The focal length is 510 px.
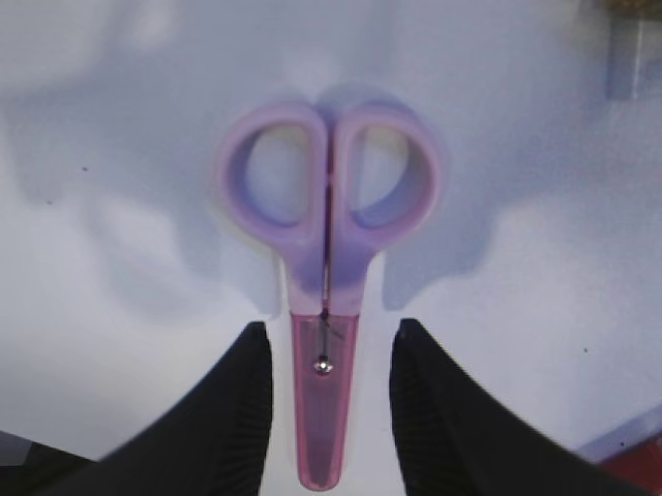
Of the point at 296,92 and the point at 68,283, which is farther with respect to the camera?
the point at 68,283

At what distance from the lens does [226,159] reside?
0.402 feet

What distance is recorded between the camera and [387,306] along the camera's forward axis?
5.59 inches

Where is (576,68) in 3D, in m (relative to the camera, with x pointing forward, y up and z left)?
(0.113, 0.035, -0.054)

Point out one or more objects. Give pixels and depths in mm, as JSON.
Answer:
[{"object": "lilac-handled scissors", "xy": [330, 248], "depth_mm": 129}]

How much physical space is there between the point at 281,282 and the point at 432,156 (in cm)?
5.3

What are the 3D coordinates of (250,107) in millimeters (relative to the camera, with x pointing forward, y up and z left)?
(118, 28, 19)

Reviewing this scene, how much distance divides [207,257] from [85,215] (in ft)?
0.106

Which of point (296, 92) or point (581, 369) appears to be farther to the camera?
point (581, 369)

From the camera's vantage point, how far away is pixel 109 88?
0.383ft

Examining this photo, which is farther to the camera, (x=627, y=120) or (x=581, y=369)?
(x=581, y=369)

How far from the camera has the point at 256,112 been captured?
0.389 feet

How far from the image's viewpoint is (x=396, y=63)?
0.113 meters

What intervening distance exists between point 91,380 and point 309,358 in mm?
68

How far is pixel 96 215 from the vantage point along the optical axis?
13.1 centimetres

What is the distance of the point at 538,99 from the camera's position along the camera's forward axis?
0.382 feet

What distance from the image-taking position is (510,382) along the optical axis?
153 mm
